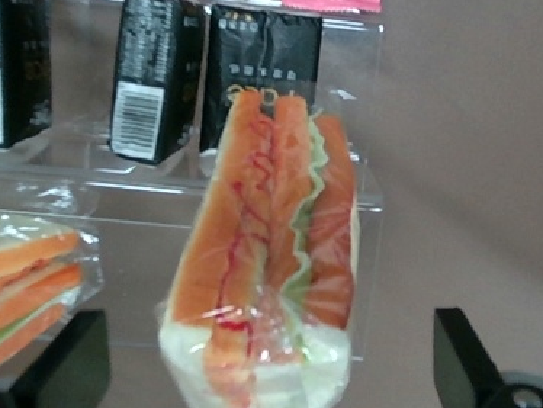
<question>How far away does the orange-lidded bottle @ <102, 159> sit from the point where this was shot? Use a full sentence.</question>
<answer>I don't see the orange-lidded bottle anywhere in the frame.</answer>
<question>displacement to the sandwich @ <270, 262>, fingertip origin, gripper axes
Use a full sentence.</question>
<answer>Getting the fingertips onto the sandwich @ <270, 262> requires moving 0.1 in to the left, 0.6 in up and 0.1 in forward.</answer>
